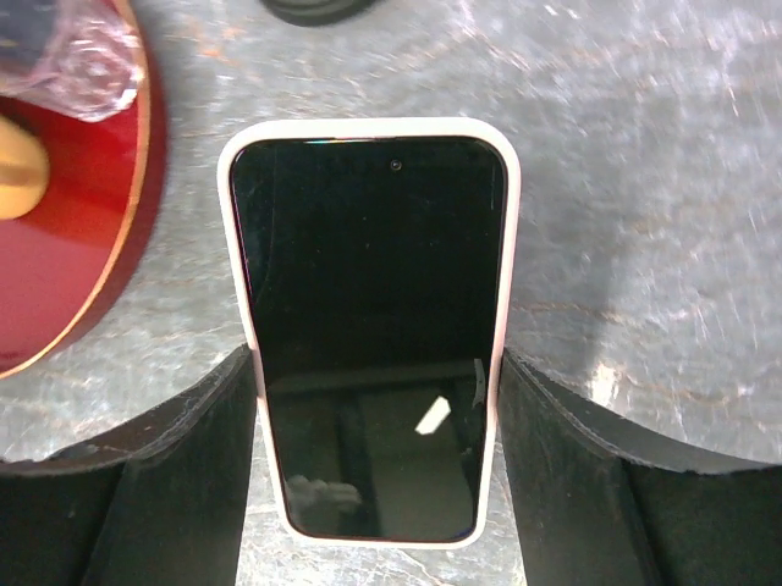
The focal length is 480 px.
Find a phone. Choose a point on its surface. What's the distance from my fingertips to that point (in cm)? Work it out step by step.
Where the fingertips would meet: at (382, 360), depth ≈ 14.9 cm
Phone: at (373, 330), depth ≈ 13.6 cm
Forward = object depth − fingertip depth = 13.6 − 14.9 = -1.3 cm
Right of the fingertips ≈ -0.2 cm
Down from the fingertips ≈ -1.0 cm
Straight-line distance = √(forward² + right² + down²) = √((-1.3)² + (-0.2)² + (-1.0)²) = 1.7 cm
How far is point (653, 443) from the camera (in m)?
0.08
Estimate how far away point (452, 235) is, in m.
0.12
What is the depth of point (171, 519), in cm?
8.0
